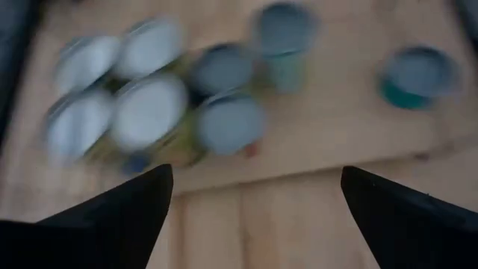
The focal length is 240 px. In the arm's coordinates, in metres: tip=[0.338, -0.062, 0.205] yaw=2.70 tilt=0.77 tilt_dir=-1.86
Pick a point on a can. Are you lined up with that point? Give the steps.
Can: pixel (419, 78)
Where the gripper would land, going straight down: (274, 219)
Error right in the picture: about 0.169 m
Error up in the picture: about 0.139 m
Picture right, in the arm's axes = (cos(yaw), sin(yaw)) = (cos(2.70), sin(2.70)) = (-0.904, 0.427)
Picture up, in the arm's axes = (-sin(yaw), cos(yaw)) = (-0.427, -0.904)
Move = error right * picture right + error up * picture up = 0.169 * (-0.904, 0.427) + 0.139 * (-0.427, -0.904) = (-0.212, -0.053) m
Target = tip + move = (0.338, -0.062) + (-0.212, -0.053) = (0.126, -0.115) m
Distance to move = sqrt((-0.212)^2 + (-0.053)^2) = 0.219 m
Lined up (within 0.02 m)? 0.219 >= 0.02, so no
